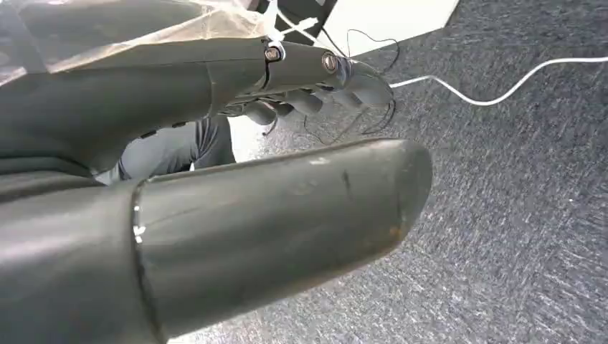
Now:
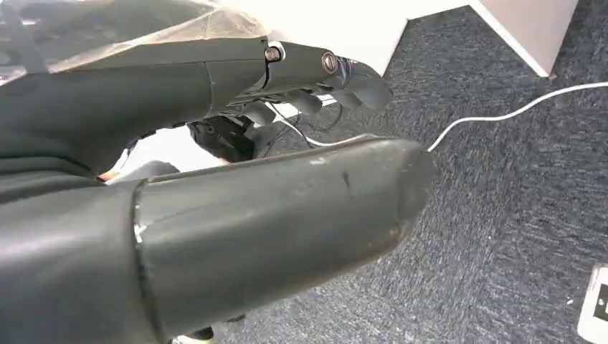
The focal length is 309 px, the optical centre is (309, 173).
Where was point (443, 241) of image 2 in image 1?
[509, 201]
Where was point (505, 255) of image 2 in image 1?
[588, 221]
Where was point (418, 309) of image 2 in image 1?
[470, 270]
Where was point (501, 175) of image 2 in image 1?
[597, 129]
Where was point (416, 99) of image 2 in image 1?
[492, 38]
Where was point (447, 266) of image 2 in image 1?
[510, 227]
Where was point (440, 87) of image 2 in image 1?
[526, 22]
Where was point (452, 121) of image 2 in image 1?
[538, 63]
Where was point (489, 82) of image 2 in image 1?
[597, 14]
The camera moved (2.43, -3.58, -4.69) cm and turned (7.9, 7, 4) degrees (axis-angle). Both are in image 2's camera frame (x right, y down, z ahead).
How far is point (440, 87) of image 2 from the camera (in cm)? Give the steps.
In image 1: (526, 22)
Lens distortion: small
Without the rotation = (526, 22) rotated by (-7.9, -7, -4) degrees = (456, 68)
Parallax in y = 68 - 87 = -19 px
Pixels from centre = 68 - 173 = -105 px
Depth = (focal length * move down - pixels from centre * move ahead) / parallax = (309 * (-3.58) - (-105) * (-4.69)) / (-19) = (-1106.22 - 492.45) / (-19) = -1598.67 / (-19) = 84.1 cm
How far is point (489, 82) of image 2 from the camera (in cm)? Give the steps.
In image 1: (597, 14)
Lens distortion: small
Without the rotation = (597, 14) rotated by (-7.9, -7, -4) degrees = (512, 61)
Parallax in x = 512 - 489 = 23 px
Pixels from centre = 512 - 309 = 203 px
Depth = (focal length * move right - pixels from centre * move ahead) / parallax = (309 * 2.43 - 203 * (-4.69)) / 23 = (750.87 - (-952.07)) / 23 = 1702.94 / 23 = 74.0 cm
